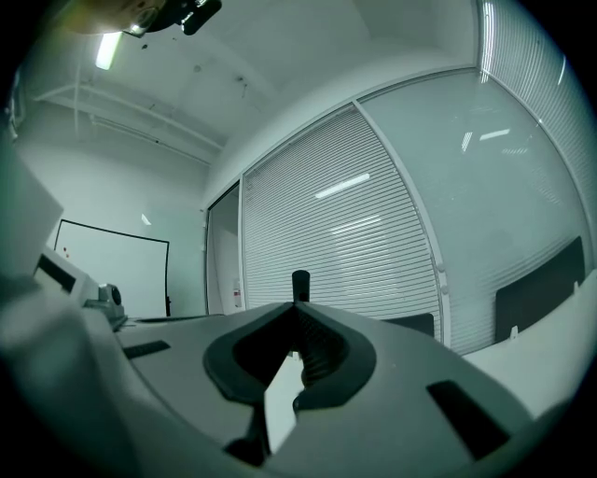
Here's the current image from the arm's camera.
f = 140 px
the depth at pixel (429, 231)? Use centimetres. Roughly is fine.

46 cm

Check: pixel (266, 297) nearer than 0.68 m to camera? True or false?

false

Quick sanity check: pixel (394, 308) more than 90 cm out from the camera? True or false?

false

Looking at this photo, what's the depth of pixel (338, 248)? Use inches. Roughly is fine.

28 in

